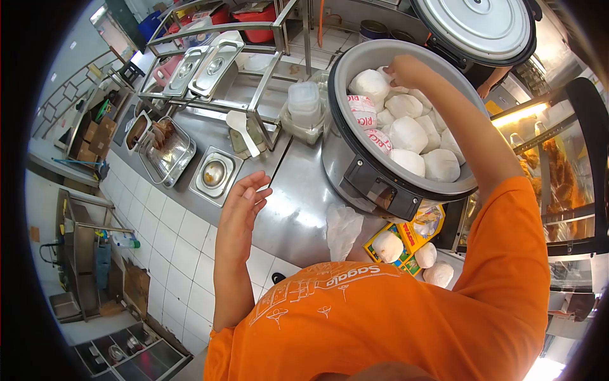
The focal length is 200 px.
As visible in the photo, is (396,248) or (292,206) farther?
(292,206)

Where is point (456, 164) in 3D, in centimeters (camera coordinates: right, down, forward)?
(26.8, -4.9, 32.6)

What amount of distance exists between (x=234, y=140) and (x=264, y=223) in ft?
0.888

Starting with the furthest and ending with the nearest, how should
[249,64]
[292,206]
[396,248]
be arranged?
[249,64] > [292,206] > [396,248]

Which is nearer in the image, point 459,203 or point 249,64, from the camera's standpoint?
point 459,203

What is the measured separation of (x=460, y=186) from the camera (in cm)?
26.2

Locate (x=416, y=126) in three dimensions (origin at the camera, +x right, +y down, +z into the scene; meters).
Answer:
(0.181, -0.121, 0.335)

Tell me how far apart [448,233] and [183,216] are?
1.834 metres

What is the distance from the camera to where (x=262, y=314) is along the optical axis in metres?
0.210

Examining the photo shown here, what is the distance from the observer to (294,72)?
2.192 feet

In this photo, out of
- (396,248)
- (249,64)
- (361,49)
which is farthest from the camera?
(249,64)

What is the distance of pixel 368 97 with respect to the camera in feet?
1.199

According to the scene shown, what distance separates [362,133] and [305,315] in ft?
0.842

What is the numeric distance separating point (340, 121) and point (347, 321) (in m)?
0.266

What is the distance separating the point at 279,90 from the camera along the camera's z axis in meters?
0.647

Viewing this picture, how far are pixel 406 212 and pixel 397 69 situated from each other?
27.2cm

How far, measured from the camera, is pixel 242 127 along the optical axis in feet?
1.740

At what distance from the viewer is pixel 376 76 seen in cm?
36.5

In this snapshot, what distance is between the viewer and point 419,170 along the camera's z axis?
0.319 metres

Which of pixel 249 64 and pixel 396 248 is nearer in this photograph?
pixel 396 248

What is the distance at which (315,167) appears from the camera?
0.604 m

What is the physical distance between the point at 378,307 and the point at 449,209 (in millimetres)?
530

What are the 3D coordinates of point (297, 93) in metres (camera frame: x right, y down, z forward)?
(-0.068, -0.247, 0.459)
